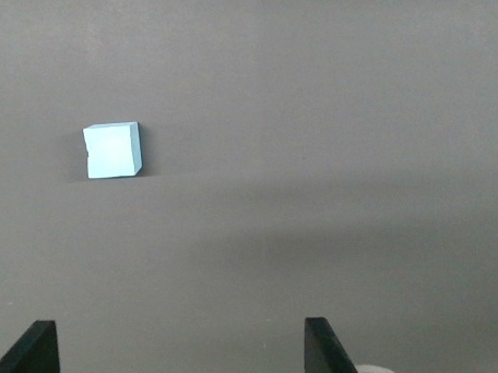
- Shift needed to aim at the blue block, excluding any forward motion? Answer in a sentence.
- Shift 10.6 centimeters left and 7.6 centimeters up.
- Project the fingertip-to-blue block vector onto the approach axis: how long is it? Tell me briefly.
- Roughly 35.7 centimeters ahead of the tips.
